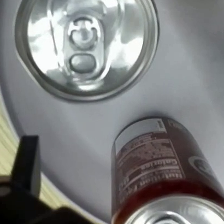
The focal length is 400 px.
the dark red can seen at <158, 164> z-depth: 192 mm.
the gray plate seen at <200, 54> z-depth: 256 mm.
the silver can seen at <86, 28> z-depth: 148 mm.
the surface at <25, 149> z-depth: 141 mm.
